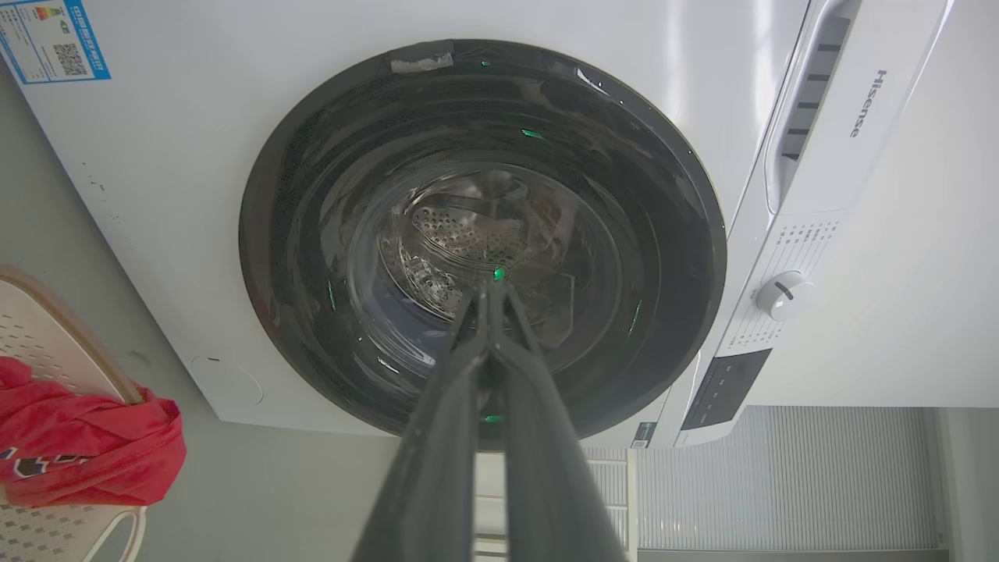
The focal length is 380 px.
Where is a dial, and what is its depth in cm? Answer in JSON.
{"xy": [785, 295], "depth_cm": 42.7}
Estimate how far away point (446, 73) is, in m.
0.292
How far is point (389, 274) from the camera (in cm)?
48.0
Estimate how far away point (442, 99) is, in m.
0.306
